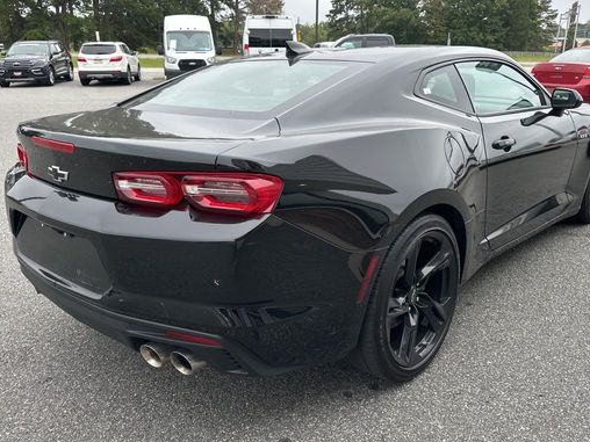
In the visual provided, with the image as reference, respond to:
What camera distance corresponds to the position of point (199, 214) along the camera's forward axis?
1.84 m

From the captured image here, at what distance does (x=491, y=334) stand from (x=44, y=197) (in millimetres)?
2242

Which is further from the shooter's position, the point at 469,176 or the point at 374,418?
the point at 469,176

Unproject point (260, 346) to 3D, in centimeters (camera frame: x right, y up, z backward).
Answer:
(-12, -43, -193)

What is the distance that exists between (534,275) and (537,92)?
4.05 ft

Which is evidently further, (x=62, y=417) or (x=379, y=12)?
(x=379, y=12)

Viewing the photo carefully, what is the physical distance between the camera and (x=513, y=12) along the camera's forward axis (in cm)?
7228

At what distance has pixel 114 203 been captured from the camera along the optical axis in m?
1.98

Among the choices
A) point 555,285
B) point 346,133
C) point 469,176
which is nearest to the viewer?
point 346,133

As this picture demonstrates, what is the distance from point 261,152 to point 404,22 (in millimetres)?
78350

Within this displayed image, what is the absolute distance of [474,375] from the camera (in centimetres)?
253

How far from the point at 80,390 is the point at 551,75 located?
34.5 feet

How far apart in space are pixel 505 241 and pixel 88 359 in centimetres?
236

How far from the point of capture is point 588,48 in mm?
11259

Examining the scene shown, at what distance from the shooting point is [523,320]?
3040mm

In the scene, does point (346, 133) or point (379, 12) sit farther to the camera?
point (379, 12)

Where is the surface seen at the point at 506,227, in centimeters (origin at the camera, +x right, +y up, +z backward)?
(123, -4, -322)

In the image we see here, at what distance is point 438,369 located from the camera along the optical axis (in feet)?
8.51

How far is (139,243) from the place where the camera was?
187 cm

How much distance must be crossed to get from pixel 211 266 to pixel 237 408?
83cm

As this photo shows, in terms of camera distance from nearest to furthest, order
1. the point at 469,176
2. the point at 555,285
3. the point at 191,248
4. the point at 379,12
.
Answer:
the point at 191,248 → the point at 469,176 → the point at 555,285 → the point at 379,12

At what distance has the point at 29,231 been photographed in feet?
7.81

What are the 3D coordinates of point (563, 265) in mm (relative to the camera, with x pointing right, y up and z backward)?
(1841, -302, -3783)
